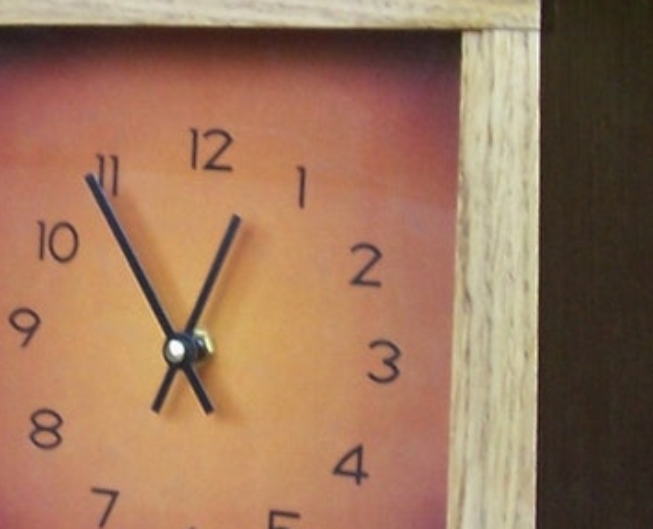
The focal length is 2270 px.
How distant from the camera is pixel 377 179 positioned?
488mm

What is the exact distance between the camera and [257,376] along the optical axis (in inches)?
19.6

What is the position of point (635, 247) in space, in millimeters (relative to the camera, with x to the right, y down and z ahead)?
(69, -4, 512)

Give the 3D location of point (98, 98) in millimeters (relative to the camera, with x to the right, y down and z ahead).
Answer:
(-52, -38, 522)

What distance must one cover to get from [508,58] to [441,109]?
24 millimetres

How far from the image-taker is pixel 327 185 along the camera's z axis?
1.62 ft

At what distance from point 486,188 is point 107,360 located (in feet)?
0.34

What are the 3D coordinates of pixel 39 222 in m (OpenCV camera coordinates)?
(-0.07, -0.01, 0.53)

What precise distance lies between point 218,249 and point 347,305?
33mm

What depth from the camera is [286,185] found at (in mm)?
497

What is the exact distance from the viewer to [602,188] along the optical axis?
494mm

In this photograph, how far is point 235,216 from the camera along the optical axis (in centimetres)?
50

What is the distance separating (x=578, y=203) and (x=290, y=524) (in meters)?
0.09

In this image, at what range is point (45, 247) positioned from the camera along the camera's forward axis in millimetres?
528

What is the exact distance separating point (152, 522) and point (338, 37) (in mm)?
117

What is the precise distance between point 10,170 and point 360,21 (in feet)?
0.34

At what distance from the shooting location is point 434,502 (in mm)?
481

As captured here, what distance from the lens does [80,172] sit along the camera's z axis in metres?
0.52
